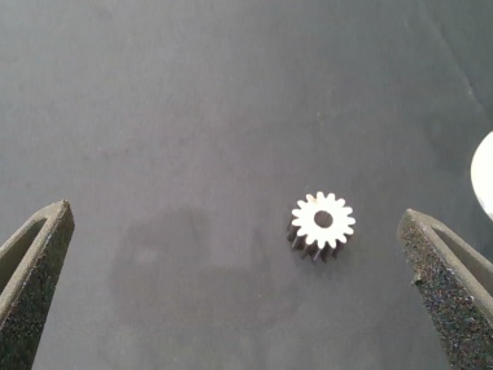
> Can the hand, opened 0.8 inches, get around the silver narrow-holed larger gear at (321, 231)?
no
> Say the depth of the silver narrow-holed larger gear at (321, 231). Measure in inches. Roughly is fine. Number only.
13
